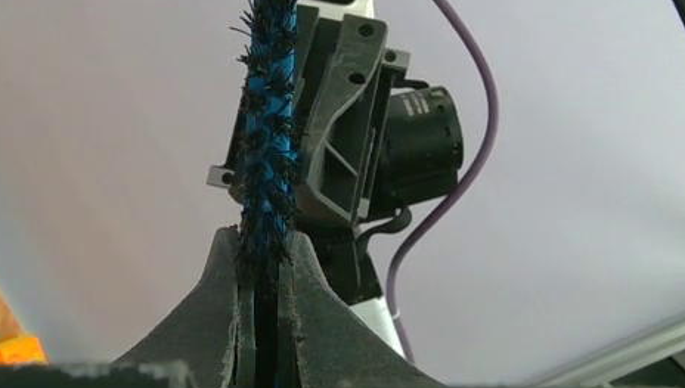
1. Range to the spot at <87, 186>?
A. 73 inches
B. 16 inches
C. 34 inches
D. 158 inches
C.
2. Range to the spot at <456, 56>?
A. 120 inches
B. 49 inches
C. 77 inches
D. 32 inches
D.
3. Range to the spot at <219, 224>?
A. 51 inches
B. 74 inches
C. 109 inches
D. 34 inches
D.
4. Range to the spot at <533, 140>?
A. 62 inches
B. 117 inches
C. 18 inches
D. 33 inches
D.
